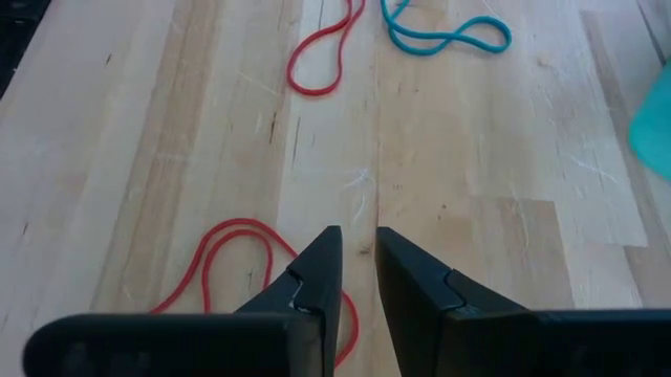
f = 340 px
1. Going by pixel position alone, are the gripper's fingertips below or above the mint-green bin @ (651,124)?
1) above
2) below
2
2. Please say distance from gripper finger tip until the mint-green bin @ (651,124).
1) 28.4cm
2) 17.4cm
2
